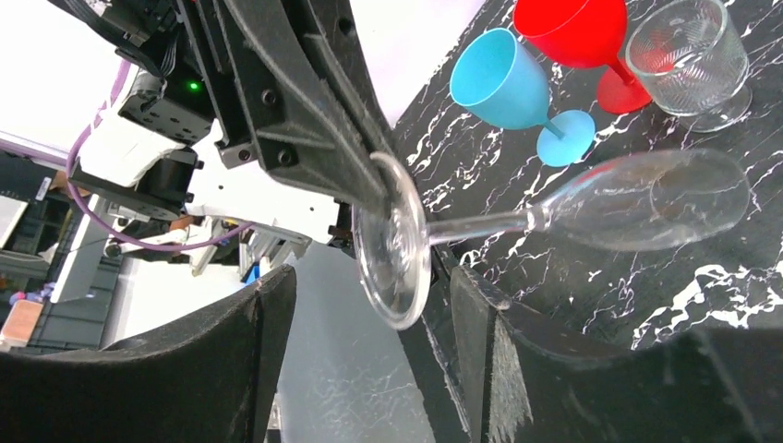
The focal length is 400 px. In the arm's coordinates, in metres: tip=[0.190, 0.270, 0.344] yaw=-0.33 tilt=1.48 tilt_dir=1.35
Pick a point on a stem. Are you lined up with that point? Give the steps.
Stem: pixel (447, 231)
Spot straight below the gripper: (395, 281)
Offset right in the image ~ 0.018 m
Offset up in the image ~ 0.020 m
Image right, in the arm's axes = (cos(yaw), sin(yaw)) = (cos(-0.33), sin(-0.33)) = (0.946, -0.324)
Image up, in the arm's axes = (-sin(yaw), cos(yaw)) = (0.324, 0.946)
Move = offset right * image right + offset up * image up = 0.018 * (0.946, -0.324) + 0.020 * (0.324, 0.946) = (0.024, 0.013) m
Target = tip + move = (0.190, 0.270) + (0.024, 0.013) = (0.214, 0.283) m
Length of the move = sqrt(0.024**2 + 0.013**2) = 0.027 m
Lined up (within 0.02 m)? 0.027 >= 0.02, so no
